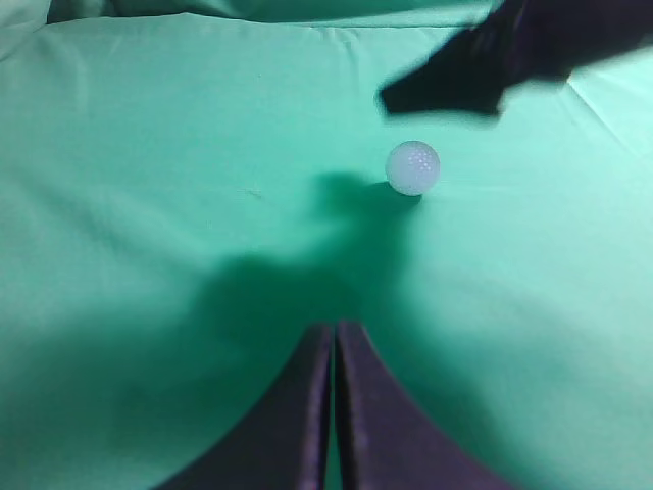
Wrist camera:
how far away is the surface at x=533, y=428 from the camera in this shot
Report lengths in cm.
Somewhere near 24.1 centimeters.
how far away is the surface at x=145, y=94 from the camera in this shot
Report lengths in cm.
Somewhere near 43.4 centimeters.
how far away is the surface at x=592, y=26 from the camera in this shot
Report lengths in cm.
Somewhere near 20.8 centimeters.
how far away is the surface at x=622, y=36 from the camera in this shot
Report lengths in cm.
Somewhere near 20.7 centimeters.
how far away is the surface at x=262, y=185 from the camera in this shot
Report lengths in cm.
Somewhere near 35.4 centimeters.
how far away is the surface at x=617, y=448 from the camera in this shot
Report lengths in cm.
Somewhere near 23.2 centimeters.
